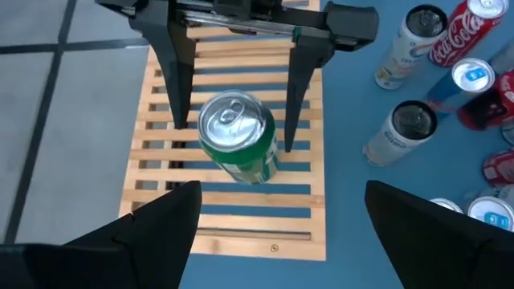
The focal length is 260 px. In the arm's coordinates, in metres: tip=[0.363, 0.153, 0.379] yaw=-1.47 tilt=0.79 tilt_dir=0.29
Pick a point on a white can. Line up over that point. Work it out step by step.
White can: at (420, 31)
Going straight down, the gripper lands at: (303, 237)
Gap right in the picture ≈ 0.181 m
Gap up in the picture ≈ 0.267 m
Picture right, in the arm's axes = (cos(yaw), sin(yaw)) = (cos(-1.47), sin(-1.47)) = (0.101, -0.995)
Picture up, in the arm's axes = (-sin(yaw), cos(yaw)) = (0.995, 0.101)
Move = gap right × picture right + gap up × picture up = 0.181 × (0.101, -0.995) + 0.267 × (0.995, 0.101) = (0.284, -0.153) m
New position = tip + move = (0.363, 0.153) + (0.284, -0.153) = (0.647, 0.000) m
Distance to move = √(0.284² + (-0.153)²) = 0.323 m
Already lined up (within 0.02 m)? 0.323 ≥ 0.02, so no
